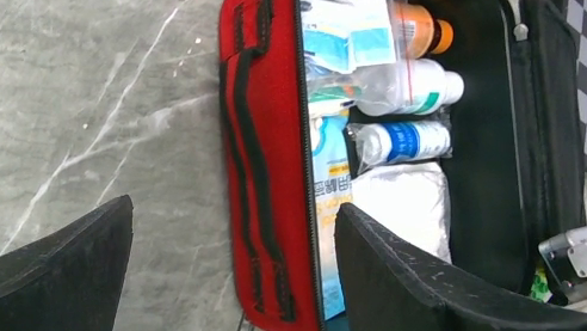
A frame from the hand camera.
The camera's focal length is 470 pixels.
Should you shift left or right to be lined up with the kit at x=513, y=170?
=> Right.
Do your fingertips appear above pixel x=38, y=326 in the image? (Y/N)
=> Y.
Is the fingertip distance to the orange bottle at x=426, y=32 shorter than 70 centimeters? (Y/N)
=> Y.
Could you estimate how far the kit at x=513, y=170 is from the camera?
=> 37.0 centimeters.
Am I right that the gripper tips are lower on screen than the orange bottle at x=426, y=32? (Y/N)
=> Y.
